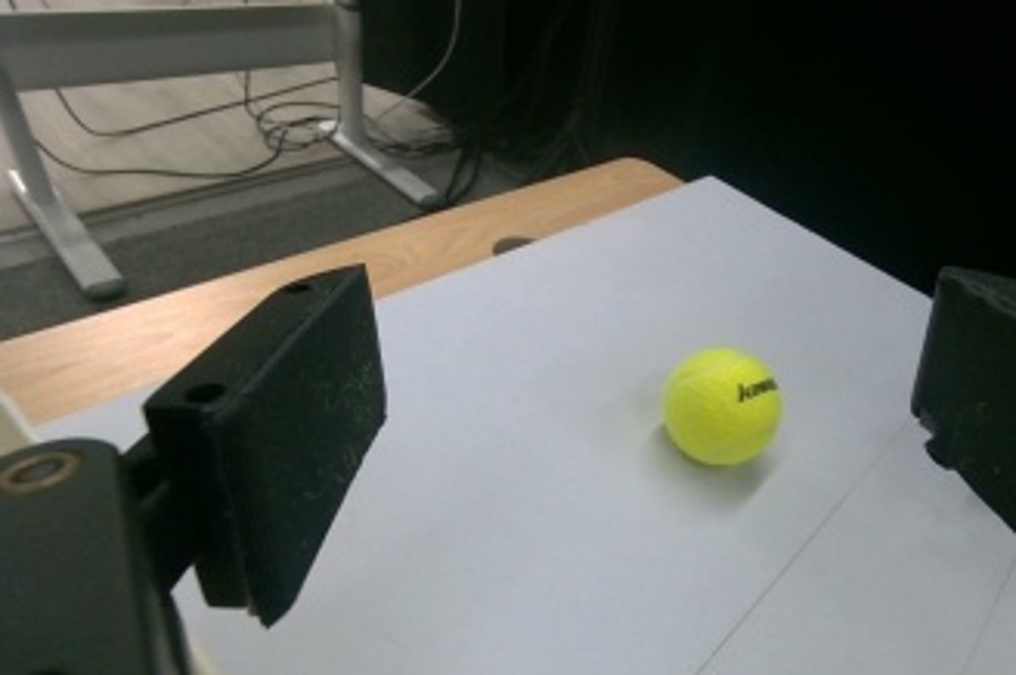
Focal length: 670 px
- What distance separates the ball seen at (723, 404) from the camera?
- 354 millimetres
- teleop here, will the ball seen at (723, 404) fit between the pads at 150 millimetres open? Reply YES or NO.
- YES
